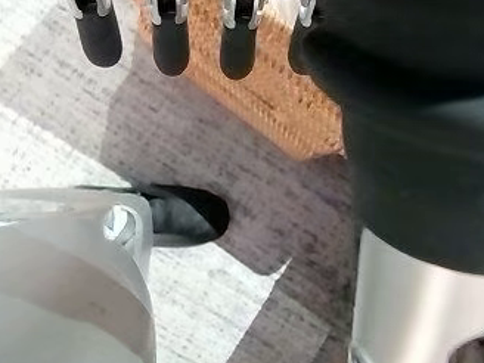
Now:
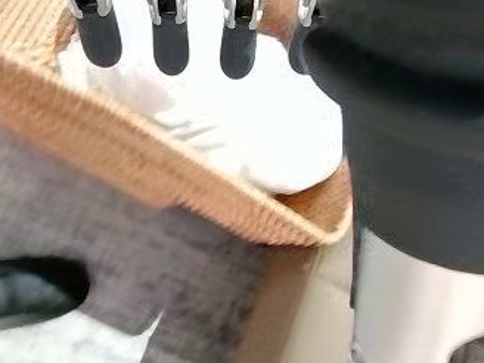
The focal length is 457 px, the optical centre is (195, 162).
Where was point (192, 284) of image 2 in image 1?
[321, 238]
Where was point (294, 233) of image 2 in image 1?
hidden
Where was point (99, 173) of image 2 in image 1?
[252, 119]
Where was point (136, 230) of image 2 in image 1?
[276, 179]
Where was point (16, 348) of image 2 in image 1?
[162, 264]
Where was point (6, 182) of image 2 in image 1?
[167, 116]
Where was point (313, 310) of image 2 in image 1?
hidden
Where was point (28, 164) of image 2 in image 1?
[188, 103]
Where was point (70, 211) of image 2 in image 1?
[219, 151]
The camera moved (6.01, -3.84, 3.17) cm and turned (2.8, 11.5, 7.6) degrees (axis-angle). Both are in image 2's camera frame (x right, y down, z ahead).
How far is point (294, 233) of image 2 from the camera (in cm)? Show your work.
In image 1: hidden, so can't triangulate
Depth by eye ≈ 40.0 cm
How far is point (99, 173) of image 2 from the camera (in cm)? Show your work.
In image 1: (252, 119)
Lens distortion: small
Without the rotation = (252, 119) rotated by (-2.8, -11.5, -7.6) degrees = (155, 141)
Shift in x = 155 - 99 = 56 px
Pixels from centre = 155 - 195 = -40 px
Depth = (focal length · move right - pixels from centre · move ahead) / shift = (457 · 6.01 - (-40) · 3.17) / 56 = (2746.57 - (-126.8)) / 56 = 2873.37 / 56 = 51.3 cm
